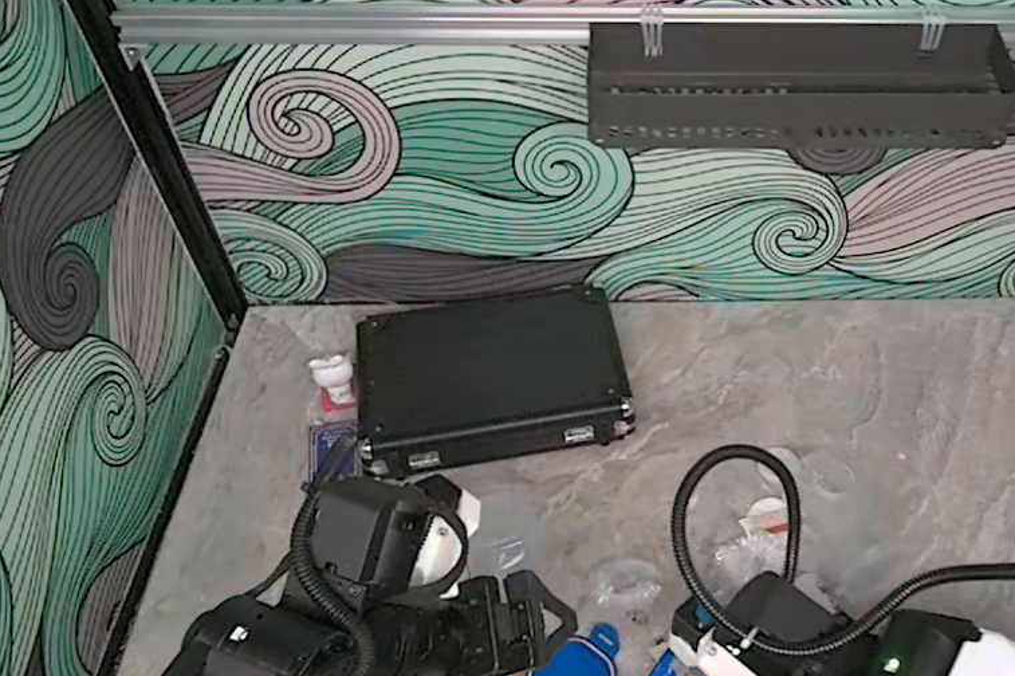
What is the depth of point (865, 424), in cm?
112.2
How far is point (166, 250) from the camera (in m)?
1.126
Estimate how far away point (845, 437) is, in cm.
110.7
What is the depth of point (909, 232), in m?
1.203
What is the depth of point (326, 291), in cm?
126.3
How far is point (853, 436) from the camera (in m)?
1.107
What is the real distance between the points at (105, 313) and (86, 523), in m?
0.215
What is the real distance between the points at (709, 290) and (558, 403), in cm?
32.2
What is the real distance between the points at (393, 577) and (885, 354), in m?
0.765
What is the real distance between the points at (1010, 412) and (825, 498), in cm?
25.8
